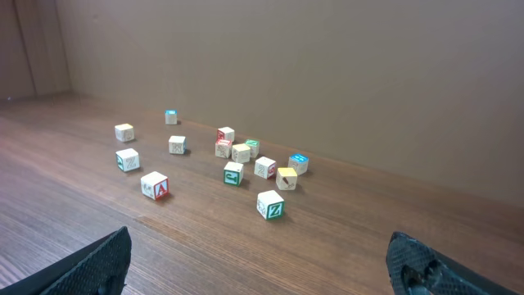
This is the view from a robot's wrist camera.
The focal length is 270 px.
Width across the letter-A cube at 153,181, please. Measure in cm. about 4.1 centimetres
Which would the camera see as farther away: the pale wooden cube at 128,160 or the letter-A cube at 153,181? the pale wooden cube
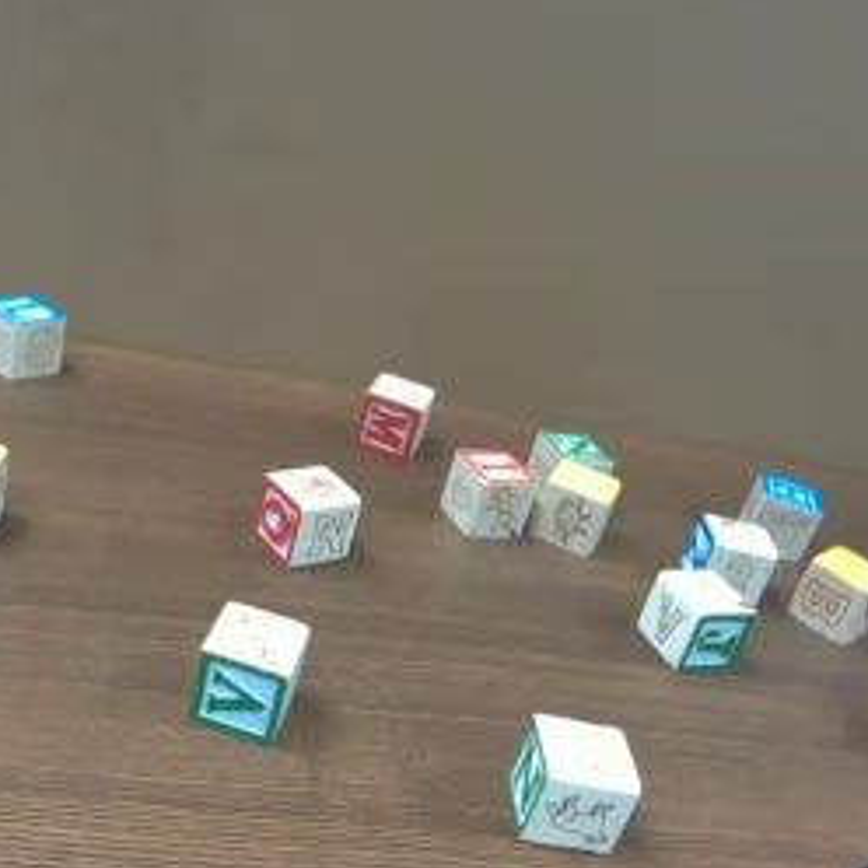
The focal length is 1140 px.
Width across the pale wooden cube at 572,782, please. Measure in cm. about 4.0 centimetres
Which would the camera see as farther away: the pale wooden cube at 572,782 or the letter-A cube at 306,505? the letter-A cube
